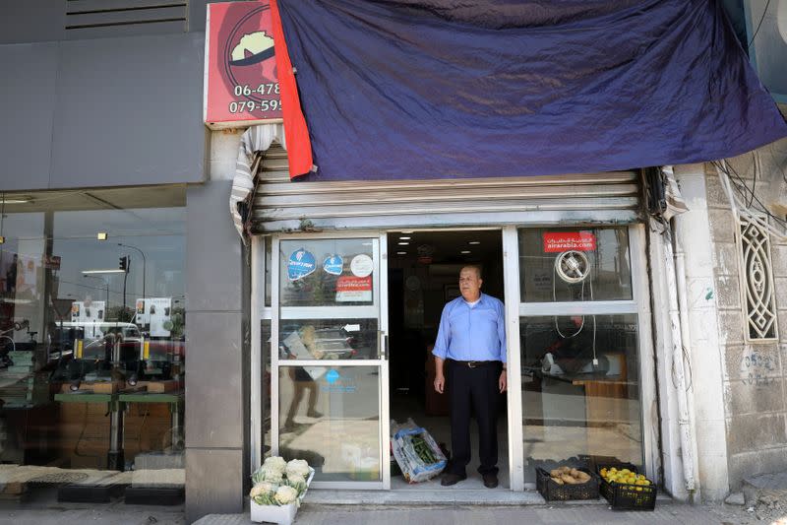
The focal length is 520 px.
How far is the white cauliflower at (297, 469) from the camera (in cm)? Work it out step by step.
Opposite edges: (285, 468), (310, 468)
Actual size ≈ 20.6 cm
Apparent size = 310 - 285 = 25 px
Distance from the camera = focal length * actual size / apparent size = 520 * 20.6 / 25 = 428.5 cm
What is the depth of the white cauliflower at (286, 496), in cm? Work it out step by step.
Opposite edges: (273, 495), (297, 495)
Actual size ≈ 18.1 cm
Apparent size = 297 - 273 = 24 px
Distance from the camera = focal length * actual size / apparent size = 520 * 18.1 / 24 = 392.2 cm
